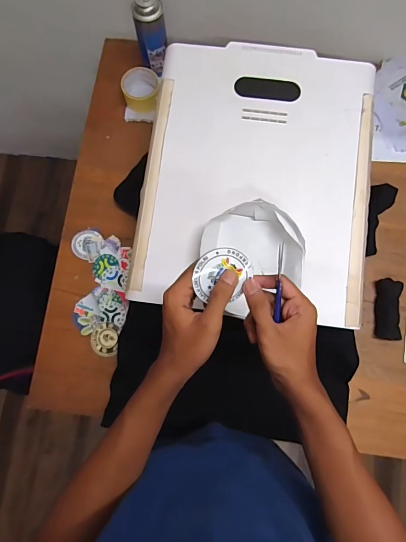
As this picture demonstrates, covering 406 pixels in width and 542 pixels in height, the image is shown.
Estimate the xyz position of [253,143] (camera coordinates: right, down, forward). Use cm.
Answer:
(9.4, -23.7, 63.8)

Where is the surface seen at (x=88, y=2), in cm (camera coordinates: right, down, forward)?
(-59.5, -139.9, 178.8)

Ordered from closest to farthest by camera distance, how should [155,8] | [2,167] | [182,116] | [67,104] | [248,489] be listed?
[248,489] < [182,116] < [155,8] < [2,167] < [67,104]

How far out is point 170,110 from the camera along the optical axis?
2.105ft

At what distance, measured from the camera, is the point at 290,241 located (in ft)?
1.81

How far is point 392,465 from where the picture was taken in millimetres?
1423

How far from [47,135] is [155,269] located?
1.72m

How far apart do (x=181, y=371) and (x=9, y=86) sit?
78.10 inches

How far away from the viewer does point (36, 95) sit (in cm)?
184.4

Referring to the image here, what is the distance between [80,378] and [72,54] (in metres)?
1.87

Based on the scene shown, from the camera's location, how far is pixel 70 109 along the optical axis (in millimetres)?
1949

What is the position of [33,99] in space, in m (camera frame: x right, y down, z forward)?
(-0.893, -0.903, 1.812)

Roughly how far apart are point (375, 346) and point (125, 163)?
2.255 feet

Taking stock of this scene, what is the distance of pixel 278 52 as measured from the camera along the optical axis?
66.1 cm

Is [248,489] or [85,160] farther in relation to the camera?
[85,160]

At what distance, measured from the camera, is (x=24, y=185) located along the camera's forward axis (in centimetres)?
171.4

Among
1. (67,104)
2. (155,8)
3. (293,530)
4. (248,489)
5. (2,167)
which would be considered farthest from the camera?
(67,104)

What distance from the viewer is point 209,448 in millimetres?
471

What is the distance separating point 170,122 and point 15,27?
1.64 meters

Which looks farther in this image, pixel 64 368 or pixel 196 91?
pixel 64 368

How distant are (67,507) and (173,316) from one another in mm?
215

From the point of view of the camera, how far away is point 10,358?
1293 millimetres
